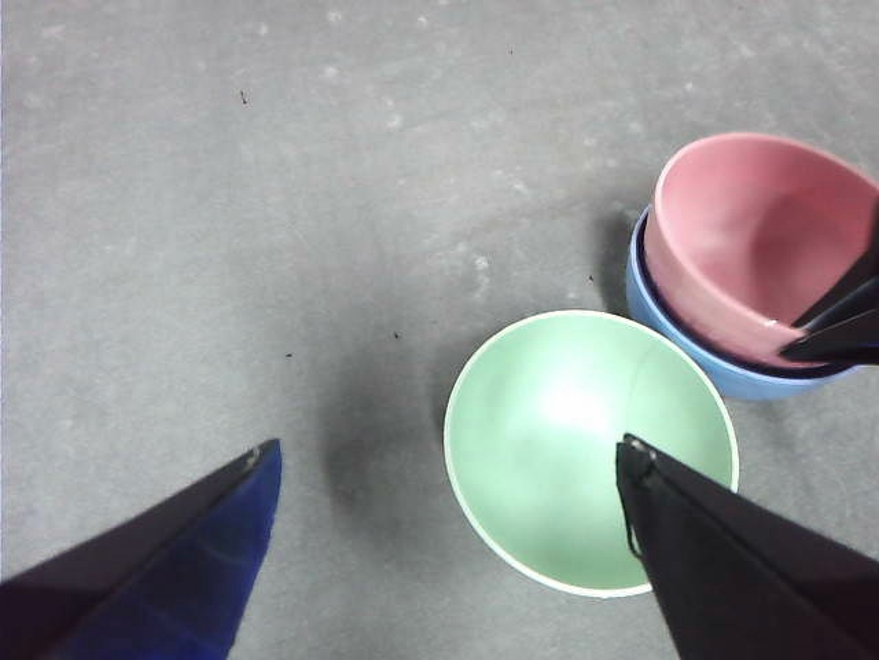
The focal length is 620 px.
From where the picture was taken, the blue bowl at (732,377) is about 34 centimetres away.
